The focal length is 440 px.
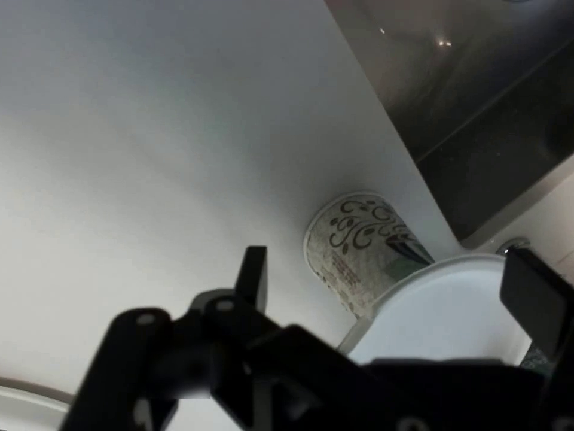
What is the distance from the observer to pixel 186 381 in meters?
0.11

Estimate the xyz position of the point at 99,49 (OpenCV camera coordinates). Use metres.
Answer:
(-0.103, -0.091, 0.245)

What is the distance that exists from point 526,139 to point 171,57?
0.48 meters

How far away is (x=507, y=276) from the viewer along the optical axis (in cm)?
15.5

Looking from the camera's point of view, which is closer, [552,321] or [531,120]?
[552,321]

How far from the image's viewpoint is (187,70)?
263 millimetres

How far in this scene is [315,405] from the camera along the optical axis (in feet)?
0.26

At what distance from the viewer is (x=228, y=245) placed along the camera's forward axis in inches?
12.97

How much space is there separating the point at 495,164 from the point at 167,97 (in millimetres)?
414

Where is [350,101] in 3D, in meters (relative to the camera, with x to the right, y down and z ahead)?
(0.044, -0.079, 0.303)

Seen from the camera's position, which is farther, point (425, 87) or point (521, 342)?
point (425, 87)

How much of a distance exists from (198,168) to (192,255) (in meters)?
0.07

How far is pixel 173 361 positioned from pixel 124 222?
0.21m

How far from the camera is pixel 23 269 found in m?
0.29

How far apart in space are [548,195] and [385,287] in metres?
0.24

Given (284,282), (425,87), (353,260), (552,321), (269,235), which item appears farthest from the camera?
(425,87)

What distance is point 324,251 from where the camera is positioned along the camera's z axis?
0.32 m

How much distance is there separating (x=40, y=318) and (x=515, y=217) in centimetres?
40.7

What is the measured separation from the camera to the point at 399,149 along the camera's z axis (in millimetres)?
334

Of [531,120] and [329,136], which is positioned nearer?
[329,136]

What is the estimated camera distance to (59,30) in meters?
0.23

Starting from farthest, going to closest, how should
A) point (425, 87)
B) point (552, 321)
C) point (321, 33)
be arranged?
point (425, 87) → point (321, 33) → point (552, 321)

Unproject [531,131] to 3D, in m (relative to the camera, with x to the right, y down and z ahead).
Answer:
(0.318, -0.110, 0.562)
